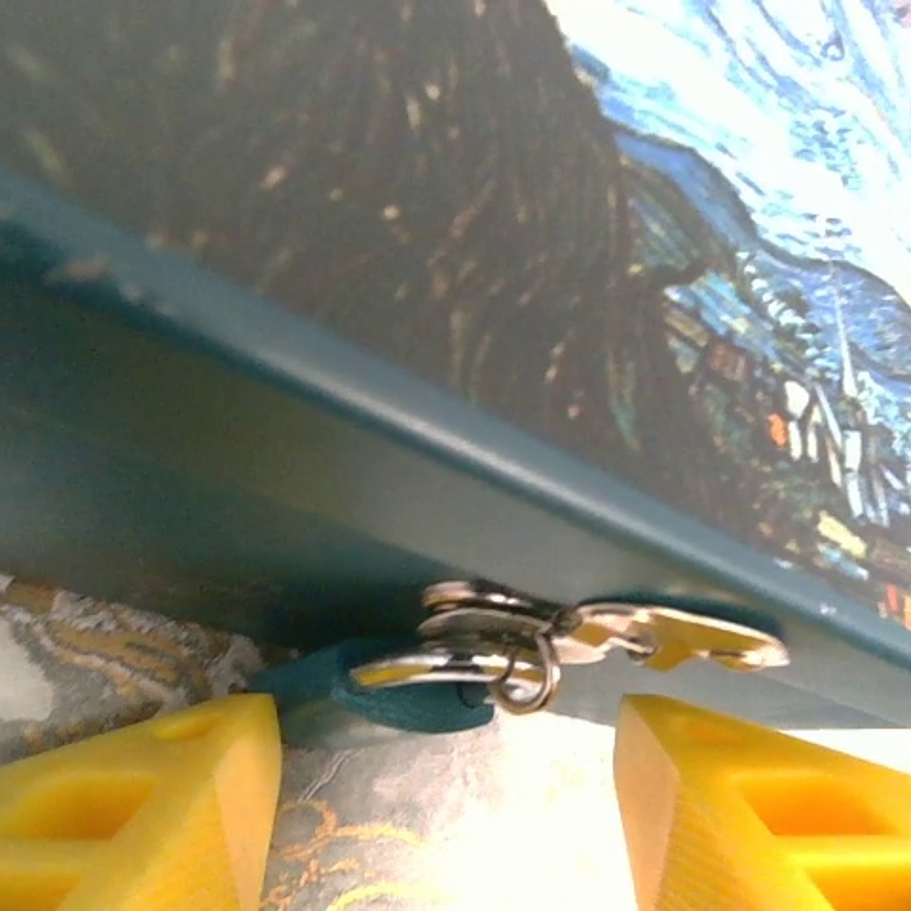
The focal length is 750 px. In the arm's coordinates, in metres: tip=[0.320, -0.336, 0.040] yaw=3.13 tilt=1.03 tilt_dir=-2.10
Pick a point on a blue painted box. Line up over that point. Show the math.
Blue painted box: at (388, 228)
Where the gripper would land: (444, 736)
Gap right in the image ~ -0.042 m
Gap up in the image ~ 0.027 m
Image right, in the arm's axes = (cos(yaw), sin(yaw)) = (cos(3.13), sin(3.13)) = (-1.000, 0.012)
Image up, in the arm's axes = (-sin(yaw), cos(yaw)) = (-0.012, -1.000)
Move = gap right * image right + gap up * image up = -0.042 * (-1.000, 0.012) + 0.027 * (-0.012, -1.000) = (0.042, -0.028) m
Goal = tip + move = (0.320, -0.336) + (0.042, -0.028) = (0.362, -0.364) m
Length of the move = sqrt(0.042**2 + (-0.028)**2) = 0.050 m
Already lined up (within 0.02 m)? 0.050 >= 0.02, so no
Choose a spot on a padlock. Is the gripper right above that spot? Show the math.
Padlock: at (483, 646)
Where the gripper would land: (444, 736)
Gap right in the image ~ -0.011 m (measured parallel to the ground, though from here the point appears right of the landing spot)
Gap up in the image ~ 0.008 m
Image right, in the arm's axes = (cos(yaw), sin(yaw)) = (cos(3.13), sin(3.13)) = (-1.000, 0.012)
Image up, in the arm's axes = (-sin(yaw), cos(yaw)) = (-0.012, -1.000)
Move = gap right * image right + gap up * image up = -0.011 * (-1.000, 0.012) + 0.008 * (-0.012, -1.000) = (0.011, -0.008) m
Goal = tip + move = (0.320, -0.336) + (0.011, -0.008) = (0.331, -0.344) m
Length of the move = sqrt(0.011**2 + (-0.008)**2) = 0.014 m
Lined up (within 0.02 m)? 0.014 < 0.02, so yes
